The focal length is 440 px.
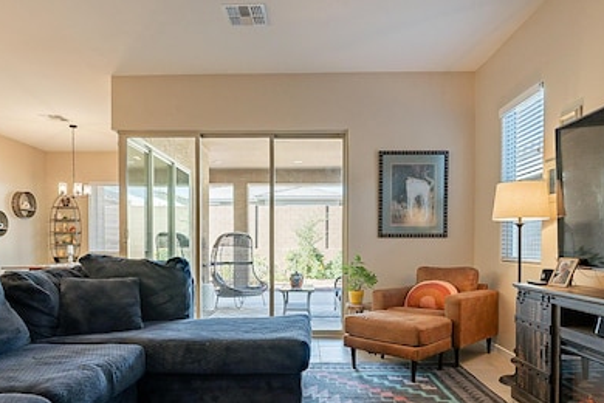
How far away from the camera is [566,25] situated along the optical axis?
10.5ft

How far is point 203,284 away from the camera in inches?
196

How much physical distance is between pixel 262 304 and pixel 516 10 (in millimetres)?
3667

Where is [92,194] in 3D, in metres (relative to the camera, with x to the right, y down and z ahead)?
(-3.92, -0.10, 8.24)

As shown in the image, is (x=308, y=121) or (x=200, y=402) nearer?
(x=200, y=402)

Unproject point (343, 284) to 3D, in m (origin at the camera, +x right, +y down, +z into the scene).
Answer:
(0.44, 0.91, 4.67)

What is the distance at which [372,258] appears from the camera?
468 cm

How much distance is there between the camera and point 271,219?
495cm

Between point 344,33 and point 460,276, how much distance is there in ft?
8.00

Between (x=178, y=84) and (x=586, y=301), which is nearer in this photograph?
(x=586, y=301)

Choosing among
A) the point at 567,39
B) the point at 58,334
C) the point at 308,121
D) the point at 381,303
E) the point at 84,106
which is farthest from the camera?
the point at 84,106

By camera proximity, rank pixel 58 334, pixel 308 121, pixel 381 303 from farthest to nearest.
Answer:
1. pixel 308 121
2. pixel 381 303
3. pixel 58 334

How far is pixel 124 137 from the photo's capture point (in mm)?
4891

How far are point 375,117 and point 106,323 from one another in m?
3.37

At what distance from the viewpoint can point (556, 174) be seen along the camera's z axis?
9.46ft

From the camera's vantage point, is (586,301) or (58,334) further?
(58,334)

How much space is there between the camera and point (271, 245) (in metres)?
4.94

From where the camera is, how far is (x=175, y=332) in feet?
8.56

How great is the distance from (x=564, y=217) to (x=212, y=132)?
348 centimetres

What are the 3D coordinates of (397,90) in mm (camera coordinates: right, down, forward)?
(1012, -1152, 4837)

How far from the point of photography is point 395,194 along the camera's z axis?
187 inches

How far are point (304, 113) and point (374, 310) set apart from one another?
2.21 metres

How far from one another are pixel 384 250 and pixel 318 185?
3.44ft
